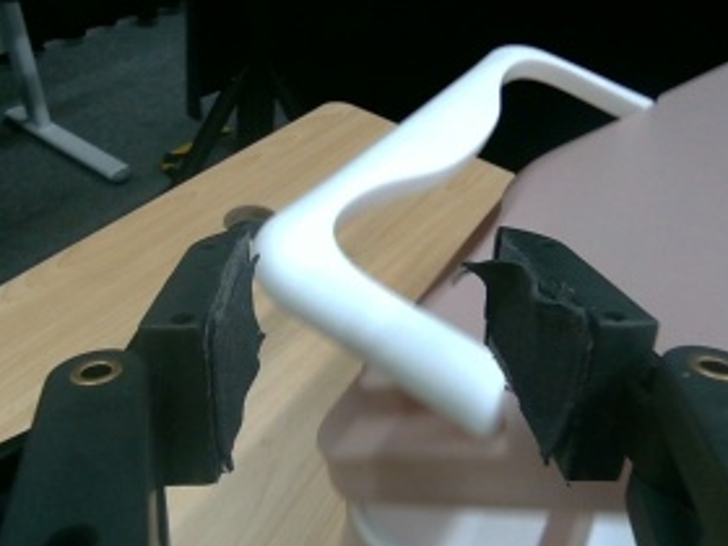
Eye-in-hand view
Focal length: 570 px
Tell me whether the surface at (279, 370) is closer to the camera than the surface at (165, 232). True or false?
true
Please report the distance between the lens and the surface at (677, 406).
about 0.068 metres
The surface at (422, 539) — depth?
about 0.176 metres
